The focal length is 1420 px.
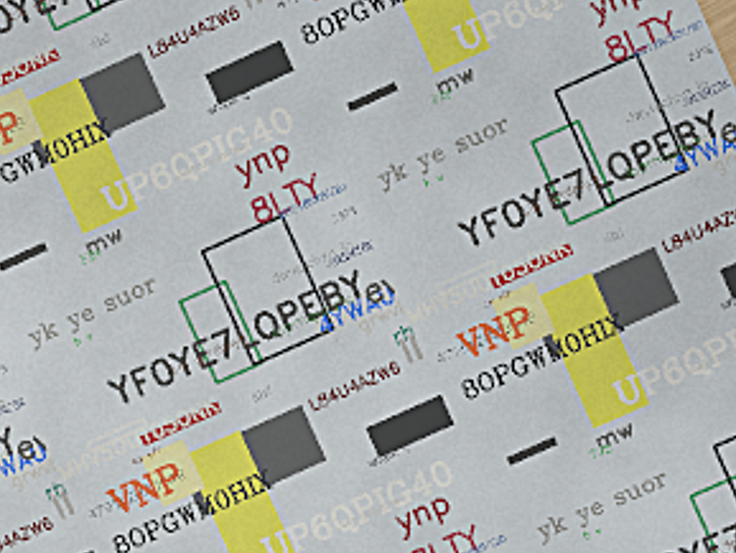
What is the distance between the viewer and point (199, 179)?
0.984 feet

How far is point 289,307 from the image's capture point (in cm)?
29.9

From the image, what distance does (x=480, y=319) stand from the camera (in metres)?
0.294

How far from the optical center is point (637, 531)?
292 mm
